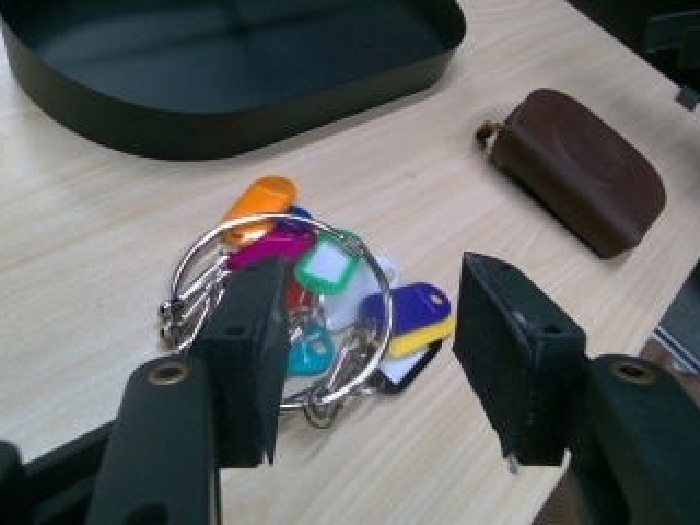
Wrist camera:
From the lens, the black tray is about 0.251 m away.
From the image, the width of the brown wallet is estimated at 0.100 m.
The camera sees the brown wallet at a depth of 0.269 m.
